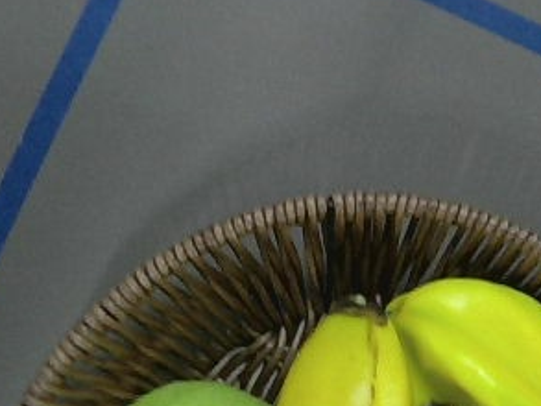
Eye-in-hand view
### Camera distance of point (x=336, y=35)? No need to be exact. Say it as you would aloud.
Twelve inches

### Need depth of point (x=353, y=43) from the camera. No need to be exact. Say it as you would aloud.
Twelve inches

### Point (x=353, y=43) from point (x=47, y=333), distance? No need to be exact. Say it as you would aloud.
Six inches

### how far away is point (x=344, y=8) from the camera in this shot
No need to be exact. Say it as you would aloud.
Twelve inches

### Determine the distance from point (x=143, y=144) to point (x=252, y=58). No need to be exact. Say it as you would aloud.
Two inches

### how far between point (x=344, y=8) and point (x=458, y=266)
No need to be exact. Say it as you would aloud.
Four inches

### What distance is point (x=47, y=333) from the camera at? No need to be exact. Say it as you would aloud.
Twelve inches

